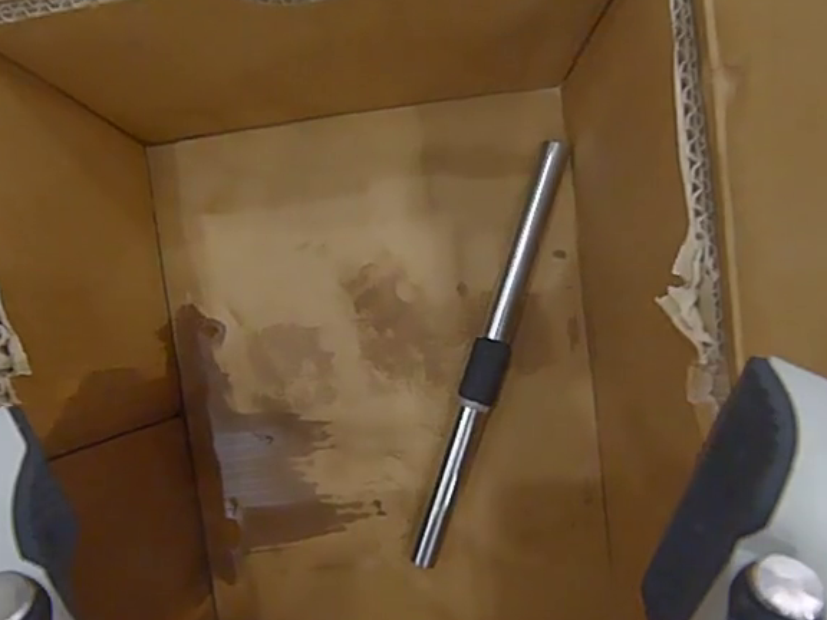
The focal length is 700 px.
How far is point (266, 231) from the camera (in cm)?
36.3
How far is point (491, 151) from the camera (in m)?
0.355
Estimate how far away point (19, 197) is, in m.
0.243
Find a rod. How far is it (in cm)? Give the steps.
Position in the image: (487, 366)
Edges: (422, 567), (558, 141)
Size in the image = √((558 − 422)² + (567 − 141)²) = 447 px
Physical size ≈ 22.6 cm
Depth = focal length × physical size ÷ size in the image = 700 × 22.6 ÷ 447 = 35.4 cm
